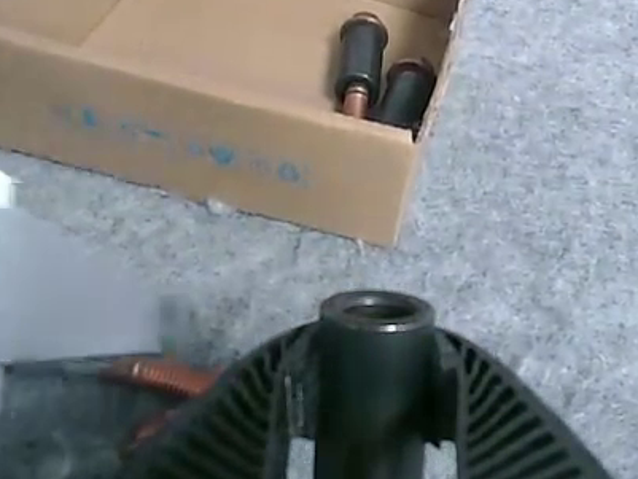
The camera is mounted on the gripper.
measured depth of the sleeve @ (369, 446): 10.8 cm.
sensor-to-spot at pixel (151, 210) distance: 25.2 cm.
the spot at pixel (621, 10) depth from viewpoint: 35.3 cm.
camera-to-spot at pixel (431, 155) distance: 27.7 cm.
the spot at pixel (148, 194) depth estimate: 25.7 cm.
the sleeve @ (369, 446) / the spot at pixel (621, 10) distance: 32.3 cm.
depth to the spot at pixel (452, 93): 30.2 cm.
